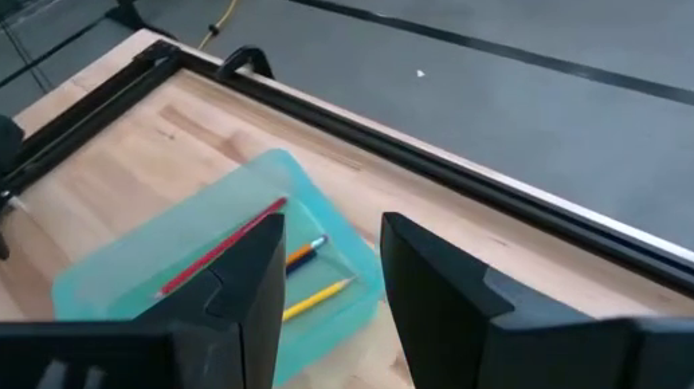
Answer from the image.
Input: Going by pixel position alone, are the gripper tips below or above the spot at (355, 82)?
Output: Below.
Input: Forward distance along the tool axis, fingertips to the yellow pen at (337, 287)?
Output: Approximately 0.243 m.
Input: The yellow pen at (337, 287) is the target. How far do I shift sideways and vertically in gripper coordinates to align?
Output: Right: 0.026 m and down: 0.202 m.
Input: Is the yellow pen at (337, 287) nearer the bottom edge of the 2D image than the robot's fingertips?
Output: Yes.
